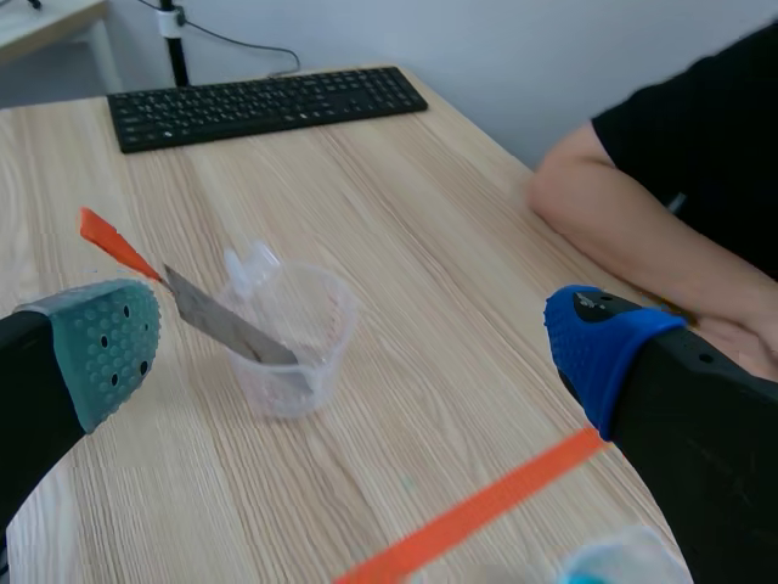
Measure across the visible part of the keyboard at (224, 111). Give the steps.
Actual size ≈ 41.0 cm
Opposite edges: (114, 124), (416, 90)
Apparent size = √((416 - 114)² + (124 - 90)²) = 304 px
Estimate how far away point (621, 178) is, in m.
0.487
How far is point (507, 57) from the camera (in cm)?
75.9
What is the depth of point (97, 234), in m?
0.204
